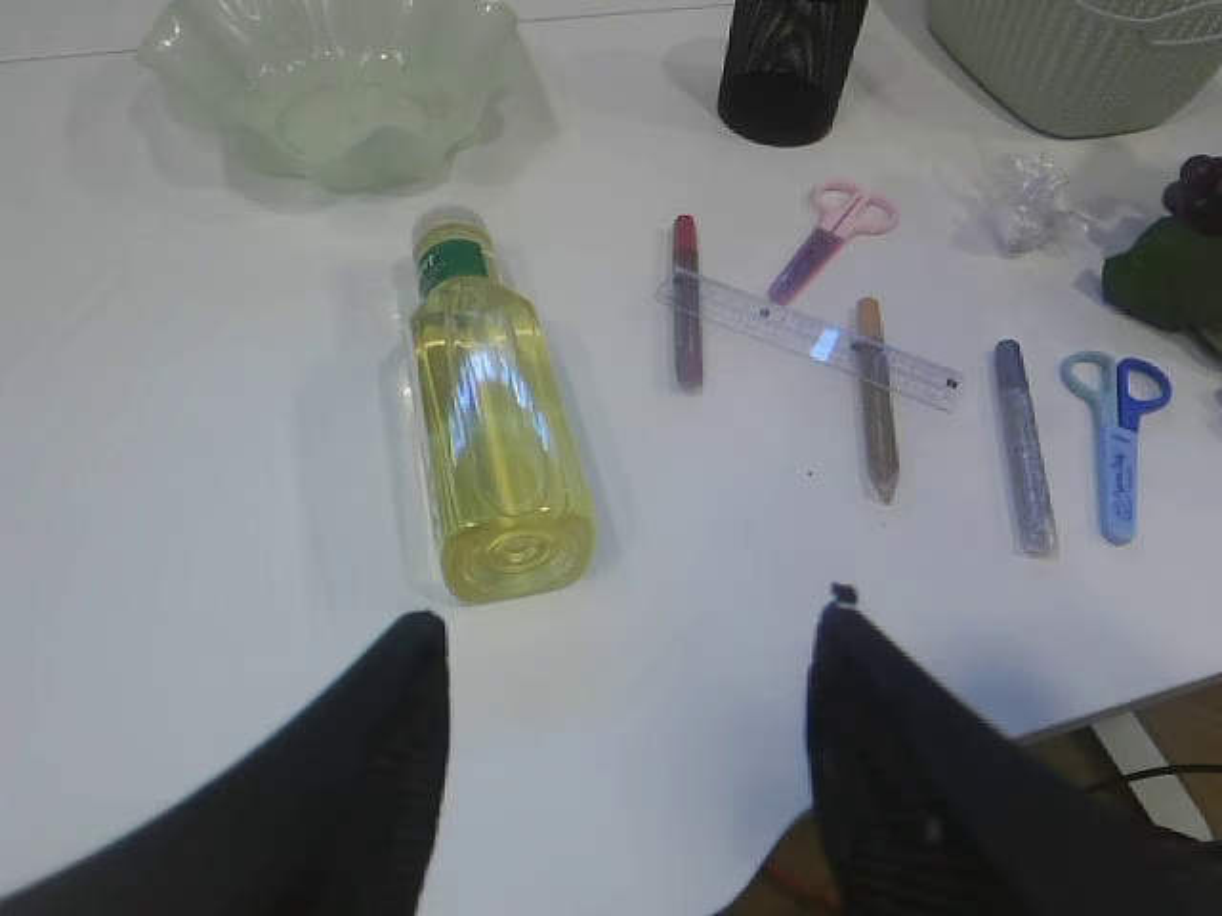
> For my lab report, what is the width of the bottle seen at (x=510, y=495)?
6 cm or so.
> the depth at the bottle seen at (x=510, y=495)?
The bottle seen at (x=510, y=495) sits about 36 cm away.
